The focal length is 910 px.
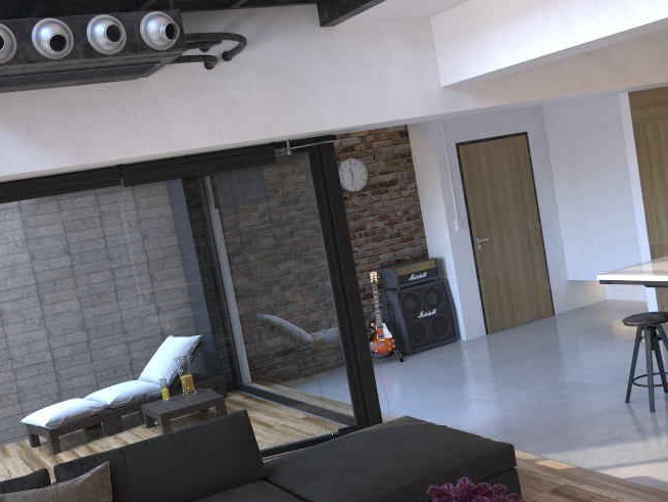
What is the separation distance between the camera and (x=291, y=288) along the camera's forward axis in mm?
6136

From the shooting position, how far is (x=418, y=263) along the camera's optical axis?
9.71 m

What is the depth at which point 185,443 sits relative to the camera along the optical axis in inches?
171

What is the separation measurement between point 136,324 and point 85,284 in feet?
1.35

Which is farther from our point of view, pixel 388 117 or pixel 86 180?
pixel 388 117

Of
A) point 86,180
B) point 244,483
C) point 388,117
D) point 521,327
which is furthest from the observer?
point 521,327

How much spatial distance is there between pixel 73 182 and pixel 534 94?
3.14 metres

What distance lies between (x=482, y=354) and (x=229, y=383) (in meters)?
3.64

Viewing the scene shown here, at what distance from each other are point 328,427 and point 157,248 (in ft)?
5.50

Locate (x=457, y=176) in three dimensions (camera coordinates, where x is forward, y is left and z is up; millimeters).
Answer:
(9775, -1332, 804)

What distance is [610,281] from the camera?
6666 millimetres

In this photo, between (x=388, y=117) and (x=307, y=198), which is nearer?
(x=388, y=117)

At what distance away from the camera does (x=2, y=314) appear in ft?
19.0

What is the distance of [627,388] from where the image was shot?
6.44 metres

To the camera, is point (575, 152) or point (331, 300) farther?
point (575, 152)

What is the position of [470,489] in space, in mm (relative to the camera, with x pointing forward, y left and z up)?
(3021, -461, -805)

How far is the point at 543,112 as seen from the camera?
10.3m

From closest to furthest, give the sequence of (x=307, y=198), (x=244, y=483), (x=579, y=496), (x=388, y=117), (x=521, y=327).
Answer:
(x=579, y=496)
(x=244, y=483)
(x=388, y=117)
(x=307, y=198)
(x=521, y=327)

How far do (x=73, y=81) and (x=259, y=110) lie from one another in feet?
3.63

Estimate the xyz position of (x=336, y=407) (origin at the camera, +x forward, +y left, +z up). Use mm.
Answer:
(6227, -18, -1080)

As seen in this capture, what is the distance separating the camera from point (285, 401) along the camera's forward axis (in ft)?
20.2

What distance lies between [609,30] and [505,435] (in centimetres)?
293

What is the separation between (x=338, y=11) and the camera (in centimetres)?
531
